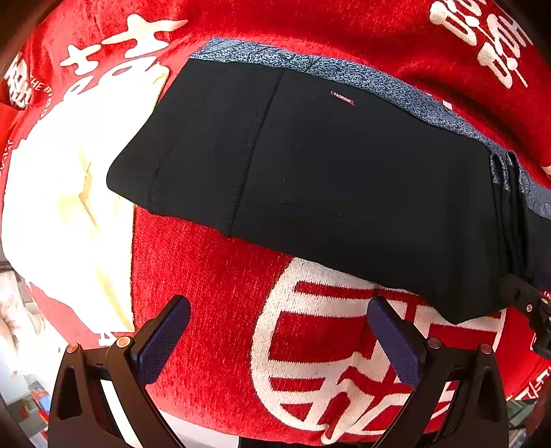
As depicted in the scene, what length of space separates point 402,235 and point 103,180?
0.310 meters

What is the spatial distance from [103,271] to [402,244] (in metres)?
0.296

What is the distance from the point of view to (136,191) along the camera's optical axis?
15.1 centimetres

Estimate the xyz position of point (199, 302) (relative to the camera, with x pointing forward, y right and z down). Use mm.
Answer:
(165, -65, 56)

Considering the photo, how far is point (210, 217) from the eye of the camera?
0.160 metres

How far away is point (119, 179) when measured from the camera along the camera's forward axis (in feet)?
0.490

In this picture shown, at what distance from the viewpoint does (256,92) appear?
0.174m

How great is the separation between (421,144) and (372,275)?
0.141 m

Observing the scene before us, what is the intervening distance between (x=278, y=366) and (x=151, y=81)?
0.346 meters

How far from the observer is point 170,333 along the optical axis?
0.273 ft

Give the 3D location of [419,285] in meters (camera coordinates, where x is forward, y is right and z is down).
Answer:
(0.160, 0.132, 0.047)

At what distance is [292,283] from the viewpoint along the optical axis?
16.4cm

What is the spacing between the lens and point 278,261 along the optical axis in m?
0.166

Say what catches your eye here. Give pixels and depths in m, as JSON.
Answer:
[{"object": "red cloth", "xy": [214, 276], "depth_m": 0.166}]

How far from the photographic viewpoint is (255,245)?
0.167 meters
